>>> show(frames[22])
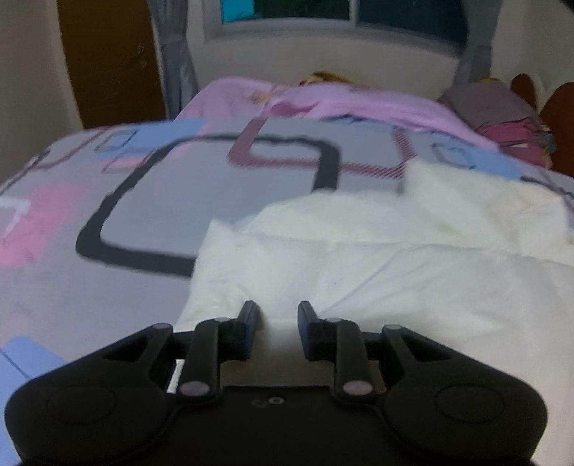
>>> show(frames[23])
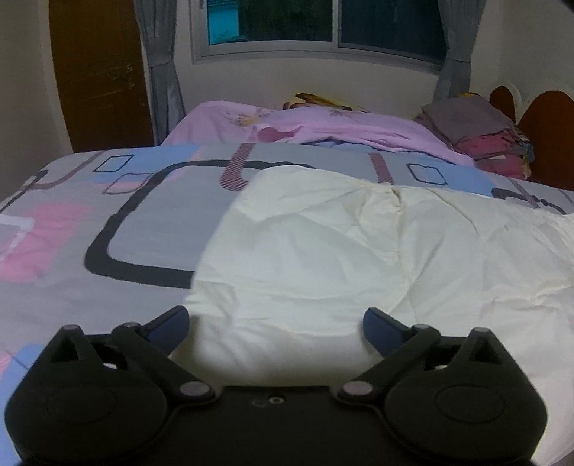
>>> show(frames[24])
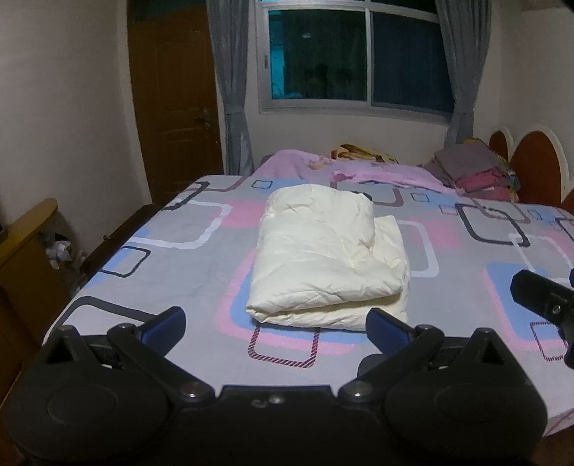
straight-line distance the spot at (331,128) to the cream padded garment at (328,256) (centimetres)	190
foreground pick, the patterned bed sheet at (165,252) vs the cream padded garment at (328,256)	cream padded garment
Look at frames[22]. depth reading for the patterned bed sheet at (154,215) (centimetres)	26
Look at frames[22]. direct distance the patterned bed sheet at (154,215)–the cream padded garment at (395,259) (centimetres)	23
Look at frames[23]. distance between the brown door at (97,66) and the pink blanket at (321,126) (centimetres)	183
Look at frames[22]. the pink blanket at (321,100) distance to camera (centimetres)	56
